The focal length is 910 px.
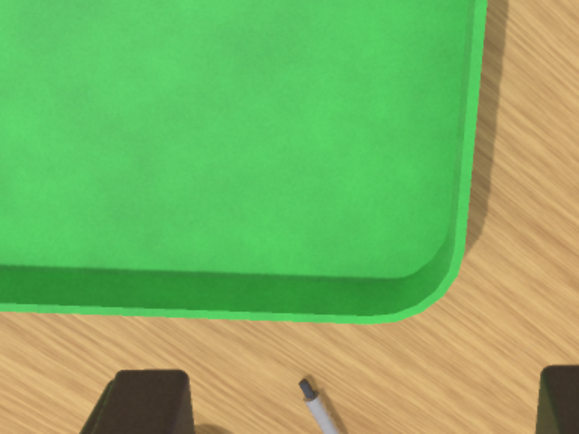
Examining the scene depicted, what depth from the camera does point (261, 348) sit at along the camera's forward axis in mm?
505

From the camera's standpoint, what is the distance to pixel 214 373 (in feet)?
1.692

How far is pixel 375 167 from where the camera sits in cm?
44.4

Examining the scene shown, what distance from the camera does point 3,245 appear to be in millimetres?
484

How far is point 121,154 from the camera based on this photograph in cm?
45.4

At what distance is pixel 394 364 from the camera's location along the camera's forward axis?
502 millimetres

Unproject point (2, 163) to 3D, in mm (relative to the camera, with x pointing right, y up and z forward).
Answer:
(-141, 27, 462)

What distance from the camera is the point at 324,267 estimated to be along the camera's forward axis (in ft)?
1.554

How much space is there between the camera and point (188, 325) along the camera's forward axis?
50.2 cm
